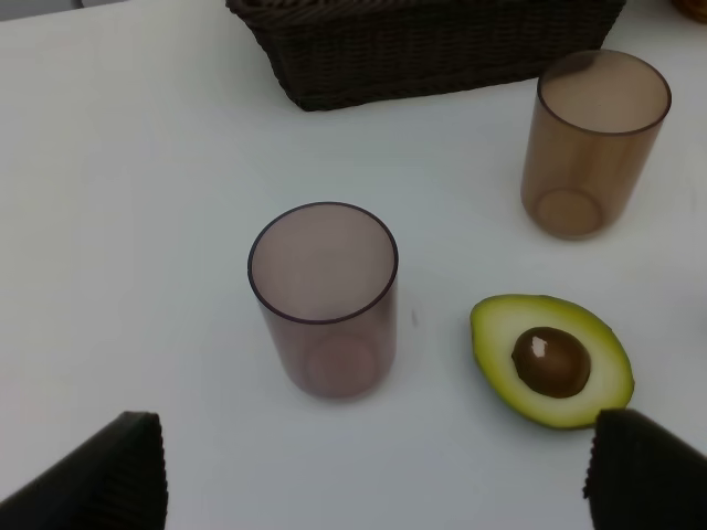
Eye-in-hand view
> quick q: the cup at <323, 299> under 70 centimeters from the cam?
Yes.
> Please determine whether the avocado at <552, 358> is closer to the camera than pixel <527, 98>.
Yes.
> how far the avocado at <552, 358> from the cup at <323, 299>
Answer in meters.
Estimated: 0.134 meters.
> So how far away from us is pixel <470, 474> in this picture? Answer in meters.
Approximately 0.356 meters.
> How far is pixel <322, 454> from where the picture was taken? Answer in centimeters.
Close to 36.7 centimeters.
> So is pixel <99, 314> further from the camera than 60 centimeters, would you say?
No.
